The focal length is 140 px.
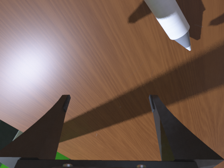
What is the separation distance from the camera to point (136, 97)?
0.652 feet

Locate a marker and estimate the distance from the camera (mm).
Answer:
(171, 20), 110 mm

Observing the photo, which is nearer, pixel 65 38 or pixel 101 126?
pixel 65 38

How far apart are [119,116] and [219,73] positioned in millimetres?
151

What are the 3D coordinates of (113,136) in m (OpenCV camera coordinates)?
(0.002, 0.107, 0.281)

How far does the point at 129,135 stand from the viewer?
274 mm

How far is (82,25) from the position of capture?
134 millimetres

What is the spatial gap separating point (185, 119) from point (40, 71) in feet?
0.759

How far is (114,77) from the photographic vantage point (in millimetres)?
176

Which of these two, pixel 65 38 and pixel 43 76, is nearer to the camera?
pixel 65 38

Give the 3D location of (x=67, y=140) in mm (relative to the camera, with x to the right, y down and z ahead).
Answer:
(-99, 124, 303)

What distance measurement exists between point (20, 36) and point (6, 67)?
56 mm

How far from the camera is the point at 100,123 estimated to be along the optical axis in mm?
250

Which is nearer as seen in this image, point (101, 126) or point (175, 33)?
point (175, 33)

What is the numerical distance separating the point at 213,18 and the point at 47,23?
0.155 meters

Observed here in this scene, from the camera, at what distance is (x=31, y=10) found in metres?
0.127

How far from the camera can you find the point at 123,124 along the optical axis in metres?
0.247

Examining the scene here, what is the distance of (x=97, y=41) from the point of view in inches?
5.68
